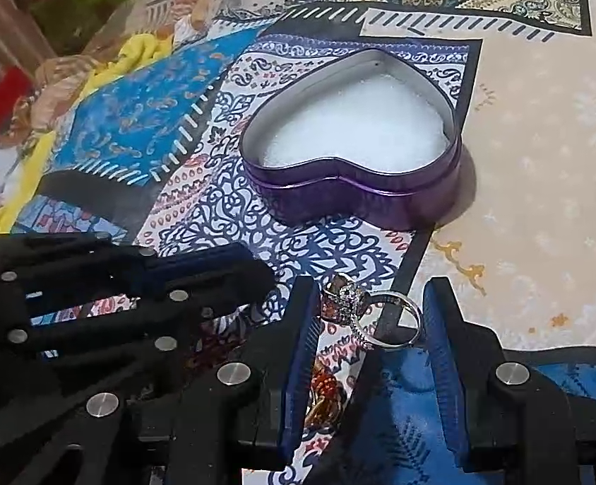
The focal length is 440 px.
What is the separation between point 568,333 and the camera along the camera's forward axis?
130 millimetres

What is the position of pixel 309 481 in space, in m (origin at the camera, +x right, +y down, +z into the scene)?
(0.001, 0.077, 0.125)

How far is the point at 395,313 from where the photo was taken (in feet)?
0.520

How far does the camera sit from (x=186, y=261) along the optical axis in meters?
0.176

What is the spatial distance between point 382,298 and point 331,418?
4.9 cm

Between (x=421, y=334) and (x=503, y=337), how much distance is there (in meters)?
0.029

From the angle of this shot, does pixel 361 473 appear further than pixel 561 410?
Yes

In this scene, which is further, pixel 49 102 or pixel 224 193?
pixel 49 102

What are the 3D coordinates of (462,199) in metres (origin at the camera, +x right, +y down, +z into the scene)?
(0.073, -0.019, 0.185)

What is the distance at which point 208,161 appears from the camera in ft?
0.886

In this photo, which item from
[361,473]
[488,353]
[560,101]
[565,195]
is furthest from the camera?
[560,101]

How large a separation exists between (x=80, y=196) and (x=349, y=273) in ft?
0.667

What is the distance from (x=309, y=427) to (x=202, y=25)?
694 mm

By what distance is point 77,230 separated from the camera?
0.260 meters

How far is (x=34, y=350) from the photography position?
0.371 ft

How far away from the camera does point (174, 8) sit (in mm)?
980

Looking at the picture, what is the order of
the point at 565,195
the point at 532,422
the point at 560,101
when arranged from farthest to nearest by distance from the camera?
1. the point at 560,101
2. the point at 565,195
3. the point at 532,422

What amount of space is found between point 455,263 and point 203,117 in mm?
200

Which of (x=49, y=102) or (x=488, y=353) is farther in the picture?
(x=49, y=102)

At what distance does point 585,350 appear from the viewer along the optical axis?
0.121 meters

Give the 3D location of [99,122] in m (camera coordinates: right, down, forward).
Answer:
(-0.184, -0.102, 0.360)

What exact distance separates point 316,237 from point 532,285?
0.313 ft

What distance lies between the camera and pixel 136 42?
686 millimetres
